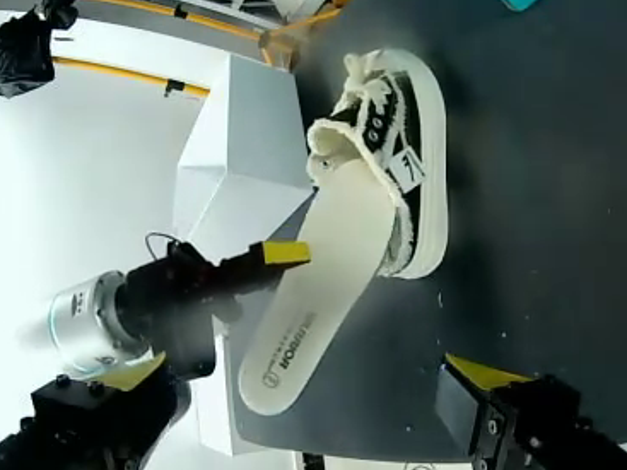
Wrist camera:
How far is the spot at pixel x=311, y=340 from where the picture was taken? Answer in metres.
0.278 metres
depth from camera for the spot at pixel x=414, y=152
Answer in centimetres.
31.3 centimetres
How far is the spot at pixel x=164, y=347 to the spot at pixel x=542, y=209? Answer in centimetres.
34.1 centimetres
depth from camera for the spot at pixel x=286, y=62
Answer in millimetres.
2093 millimetres
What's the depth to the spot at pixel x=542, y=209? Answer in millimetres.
245 millimetres
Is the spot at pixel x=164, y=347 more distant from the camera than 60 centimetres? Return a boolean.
false
